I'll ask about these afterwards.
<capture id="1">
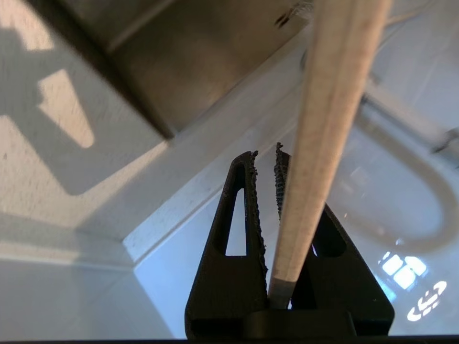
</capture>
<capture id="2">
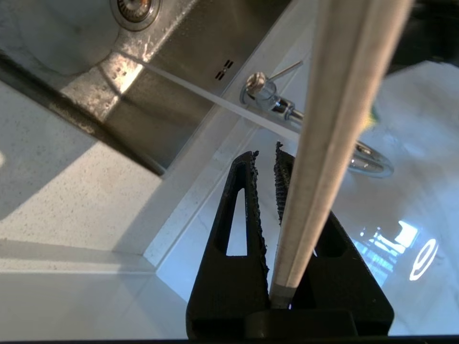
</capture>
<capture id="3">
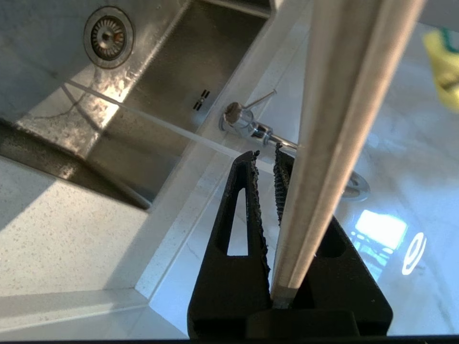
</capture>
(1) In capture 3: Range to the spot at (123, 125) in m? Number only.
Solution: 0.678
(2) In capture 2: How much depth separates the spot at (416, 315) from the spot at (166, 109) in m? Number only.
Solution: 0.149
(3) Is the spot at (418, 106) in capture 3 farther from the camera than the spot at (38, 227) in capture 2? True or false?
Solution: true
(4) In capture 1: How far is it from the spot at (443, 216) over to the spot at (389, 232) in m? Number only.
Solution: 0.072
